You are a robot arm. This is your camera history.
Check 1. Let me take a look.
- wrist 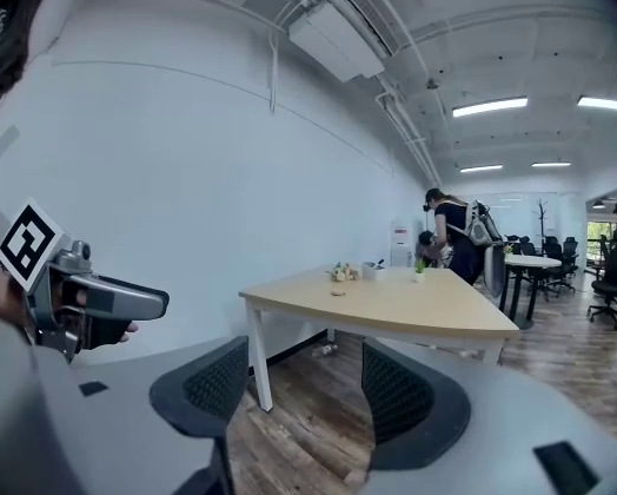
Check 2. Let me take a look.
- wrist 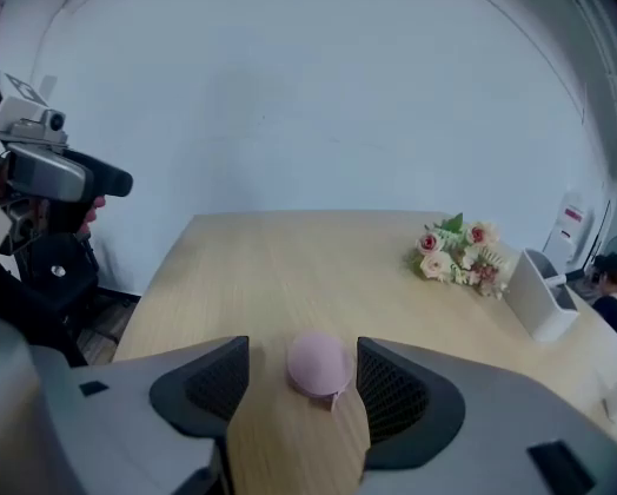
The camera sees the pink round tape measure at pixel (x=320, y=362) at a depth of 0.12 m.
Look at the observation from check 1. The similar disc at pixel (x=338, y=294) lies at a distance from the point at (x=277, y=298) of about 0.25 m.
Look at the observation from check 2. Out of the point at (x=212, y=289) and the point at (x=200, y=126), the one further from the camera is the point at (x=200, y=126).
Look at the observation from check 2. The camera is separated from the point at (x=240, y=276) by 0.23 m.
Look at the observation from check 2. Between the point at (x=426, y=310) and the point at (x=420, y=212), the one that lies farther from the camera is the point at (x=420, y=212).
